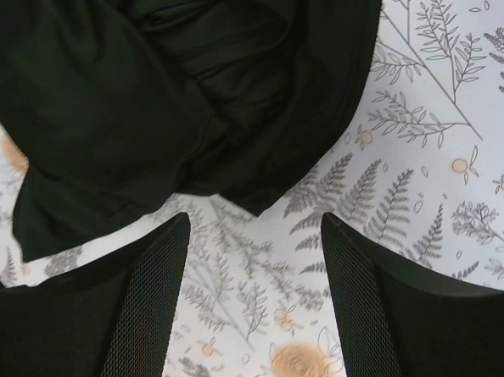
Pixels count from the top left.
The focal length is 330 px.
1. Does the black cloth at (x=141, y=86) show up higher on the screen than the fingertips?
yes
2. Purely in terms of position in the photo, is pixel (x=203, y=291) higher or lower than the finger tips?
lower
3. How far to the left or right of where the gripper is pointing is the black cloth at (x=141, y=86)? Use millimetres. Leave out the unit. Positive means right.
-65
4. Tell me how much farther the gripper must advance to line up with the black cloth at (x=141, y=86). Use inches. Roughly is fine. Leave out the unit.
3
